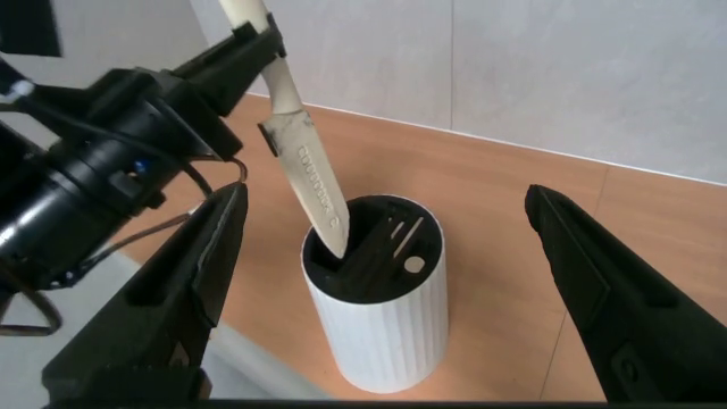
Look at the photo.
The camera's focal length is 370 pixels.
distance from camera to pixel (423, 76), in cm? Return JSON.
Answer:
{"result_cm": 79.9}
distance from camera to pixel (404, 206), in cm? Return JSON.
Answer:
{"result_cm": 41.0}
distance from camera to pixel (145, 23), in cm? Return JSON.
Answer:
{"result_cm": 94.9}
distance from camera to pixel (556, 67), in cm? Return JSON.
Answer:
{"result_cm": 63.9}
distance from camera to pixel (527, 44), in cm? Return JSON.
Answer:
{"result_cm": 64.0}
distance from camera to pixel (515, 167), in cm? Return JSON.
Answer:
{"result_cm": 74.0}
